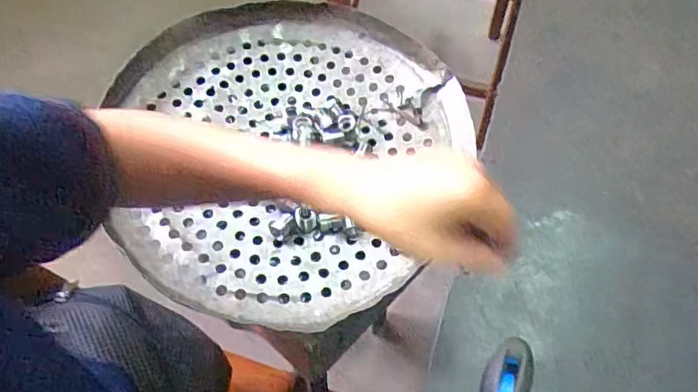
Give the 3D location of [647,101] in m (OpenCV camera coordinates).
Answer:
(0.308, -0.098, 0.579)

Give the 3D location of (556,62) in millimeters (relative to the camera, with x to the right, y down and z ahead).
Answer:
(228, -146, 612)

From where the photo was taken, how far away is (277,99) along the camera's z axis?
631 millimetres

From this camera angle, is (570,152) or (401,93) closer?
(570,152)

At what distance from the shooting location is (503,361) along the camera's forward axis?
42.2 centimetres

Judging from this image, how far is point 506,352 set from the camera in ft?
1.387

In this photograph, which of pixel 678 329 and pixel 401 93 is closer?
pixel 678 329

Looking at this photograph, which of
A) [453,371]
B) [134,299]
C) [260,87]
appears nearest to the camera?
[453,371]

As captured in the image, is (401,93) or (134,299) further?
(401,93)

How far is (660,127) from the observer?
0.559 meters

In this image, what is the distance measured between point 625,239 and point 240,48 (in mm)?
449

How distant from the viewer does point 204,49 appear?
2.102 ft

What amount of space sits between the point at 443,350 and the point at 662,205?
24.9cm

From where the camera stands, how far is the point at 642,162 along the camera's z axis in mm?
538

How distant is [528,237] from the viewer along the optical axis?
1.610 ft

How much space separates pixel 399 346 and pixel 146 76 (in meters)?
0.639

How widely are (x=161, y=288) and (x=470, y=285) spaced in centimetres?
27.4

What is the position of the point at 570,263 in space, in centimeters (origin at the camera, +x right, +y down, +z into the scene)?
(19.0, 5.7, 48.1)

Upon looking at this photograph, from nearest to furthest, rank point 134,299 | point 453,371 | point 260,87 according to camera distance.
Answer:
point 453,371
point 134,299
point 260,87

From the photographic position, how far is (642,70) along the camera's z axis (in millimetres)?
604

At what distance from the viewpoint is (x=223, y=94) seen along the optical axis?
24.94 inches

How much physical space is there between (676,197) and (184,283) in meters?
0.461

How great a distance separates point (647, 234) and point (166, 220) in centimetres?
44.8
